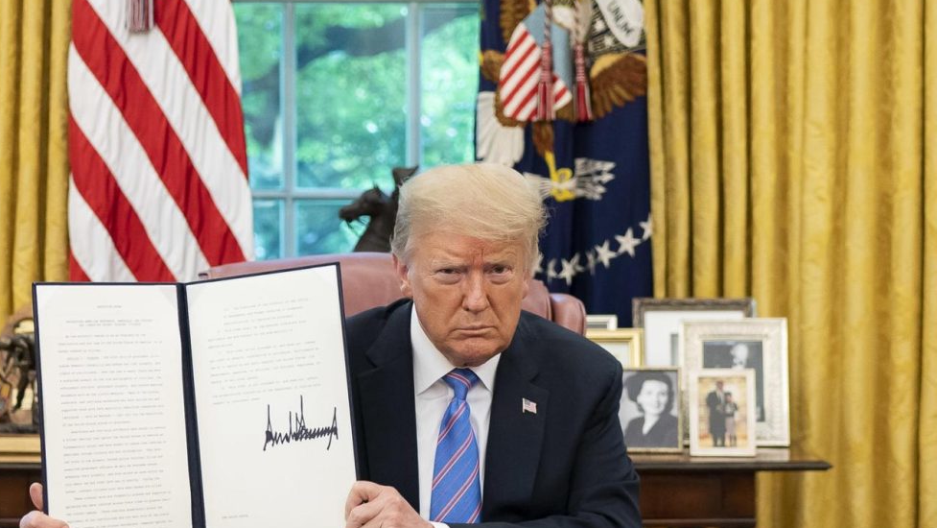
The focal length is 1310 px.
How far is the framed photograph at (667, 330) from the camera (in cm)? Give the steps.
Edge pixels: (632, 315), (755, 315)
Physical size ≈ 32.8 cm
Size in pixels = 755 − 632 = 123 px
Depth = focal length × physical size ÷ size in pixels = 1310 × 32.8 ÷ 123 = 349.3 cm
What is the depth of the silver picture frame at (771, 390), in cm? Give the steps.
Edge pixels: (759, 317), (759, 447)
Physical size ≈ 33.3 cm
Size in pixels = 447 − 317 = 130 px
Depth = focal length × physical size ÷ size in pixels = 1310 × 33.3 ÷ 130 = 335.6 cm
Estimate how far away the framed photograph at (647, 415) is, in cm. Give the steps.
Edge pixels: (649, 368), (649, 451)
Physical size ≈ 20.5 cm
Size in pixels = 451 − 368 = 83 px
Depth = focal length × physical size ÷ size in pixels = 1310 × 20.5 ÷ 83 = 323.6 cm
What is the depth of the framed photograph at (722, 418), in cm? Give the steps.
Edge pixels: (722, 369), (722, 456)
Physical size ≈ 21.5 cm
Size in pixels = 456 − 369 = 87 px
Depth = focal length × physical size ÷ size in pixels = 1310 × 21.5 ÷ 87 = 323.7 cm
